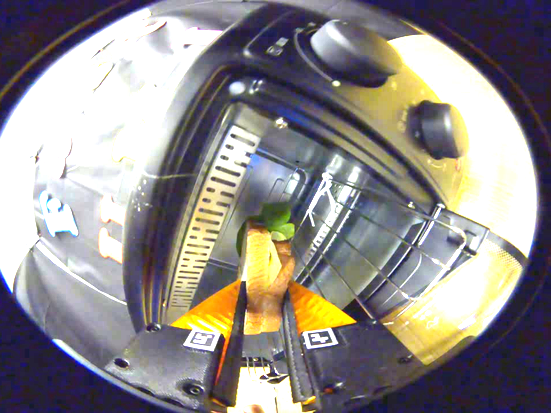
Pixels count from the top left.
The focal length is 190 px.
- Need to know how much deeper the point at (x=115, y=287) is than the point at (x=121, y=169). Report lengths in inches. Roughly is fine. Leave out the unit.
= 3
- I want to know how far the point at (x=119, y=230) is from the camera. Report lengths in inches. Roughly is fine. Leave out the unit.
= 22
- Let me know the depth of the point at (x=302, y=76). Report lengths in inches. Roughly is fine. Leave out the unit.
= 2
